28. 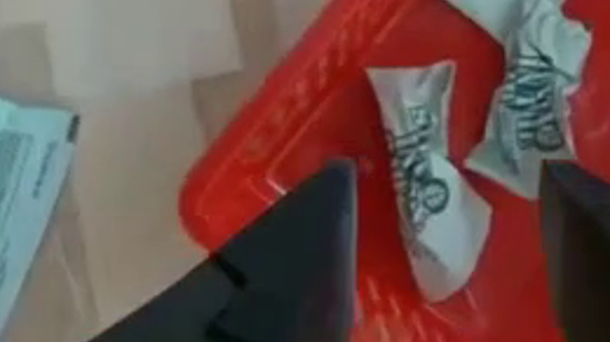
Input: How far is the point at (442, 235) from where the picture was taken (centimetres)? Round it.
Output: 18cm.
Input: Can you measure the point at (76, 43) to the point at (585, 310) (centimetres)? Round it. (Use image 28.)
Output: 14cm.
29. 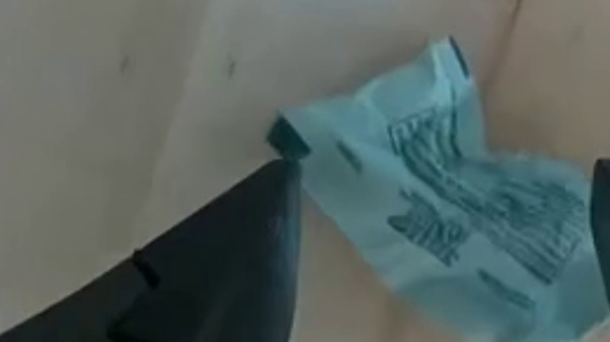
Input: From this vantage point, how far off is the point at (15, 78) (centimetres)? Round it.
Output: 12cm.
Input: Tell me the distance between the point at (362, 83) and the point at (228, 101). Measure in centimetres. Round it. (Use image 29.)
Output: 2cm.
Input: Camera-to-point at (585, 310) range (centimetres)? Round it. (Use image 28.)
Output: 9cm.
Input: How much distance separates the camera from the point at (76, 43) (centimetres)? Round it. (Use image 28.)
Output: 19cm.
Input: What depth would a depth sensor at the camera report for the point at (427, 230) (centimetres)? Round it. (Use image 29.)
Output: 11cm.
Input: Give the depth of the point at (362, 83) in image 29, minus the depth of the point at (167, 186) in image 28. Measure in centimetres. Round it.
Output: -7cm.
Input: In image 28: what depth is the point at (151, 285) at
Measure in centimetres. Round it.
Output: 19cm.
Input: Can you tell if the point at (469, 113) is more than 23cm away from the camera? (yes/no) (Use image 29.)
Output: No.
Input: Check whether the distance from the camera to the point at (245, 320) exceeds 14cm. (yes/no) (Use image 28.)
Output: No.
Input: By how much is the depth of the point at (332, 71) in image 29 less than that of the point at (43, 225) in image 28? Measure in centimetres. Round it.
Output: 7cm.
